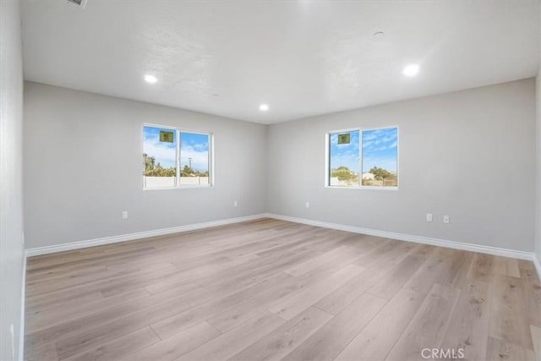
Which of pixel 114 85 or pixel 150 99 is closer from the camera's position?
pixel 114 85

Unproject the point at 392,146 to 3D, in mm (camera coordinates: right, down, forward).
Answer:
(2230, -617, 4598)

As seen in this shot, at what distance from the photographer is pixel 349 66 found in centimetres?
298

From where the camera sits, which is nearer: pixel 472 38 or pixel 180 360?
pixel 180 360

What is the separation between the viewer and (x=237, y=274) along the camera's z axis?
2.90m

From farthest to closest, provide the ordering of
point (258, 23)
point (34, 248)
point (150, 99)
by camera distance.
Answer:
1. point (150, 99)
2. point (34, 248)
3. point (258, 23)

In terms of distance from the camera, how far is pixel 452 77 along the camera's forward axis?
327 centimetres

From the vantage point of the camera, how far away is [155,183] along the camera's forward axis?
186 inches

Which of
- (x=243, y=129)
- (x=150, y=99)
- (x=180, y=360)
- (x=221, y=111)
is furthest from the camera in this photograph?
(x=243, y=129)

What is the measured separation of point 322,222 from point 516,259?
3.03 metres

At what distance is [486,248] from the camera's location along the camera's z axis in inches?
143

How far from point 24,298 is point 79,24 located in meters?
2.49

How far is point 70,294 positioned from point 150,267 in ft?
2.65

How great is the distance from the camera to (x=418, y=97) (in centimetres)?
417

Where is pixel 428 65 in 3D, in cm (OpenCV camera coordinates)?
(184, -134, 293)

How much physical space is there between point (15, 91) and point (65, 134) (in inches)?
97.6

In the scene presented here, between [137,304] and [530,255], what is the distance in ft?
15.7

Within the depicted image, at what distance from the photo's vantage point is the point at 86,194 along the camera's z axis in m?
3.91

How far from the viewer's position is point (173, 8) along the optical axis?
1.97 metres

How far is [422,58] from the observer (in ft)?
9.05

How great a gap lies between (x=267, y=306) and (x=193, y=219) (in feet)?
11.1

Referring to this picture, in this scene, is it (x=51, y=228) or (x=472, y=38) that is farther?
(x=51, y=228)

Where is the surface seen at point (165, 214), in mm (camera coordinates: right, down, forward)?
(-1988, 639, 4758)
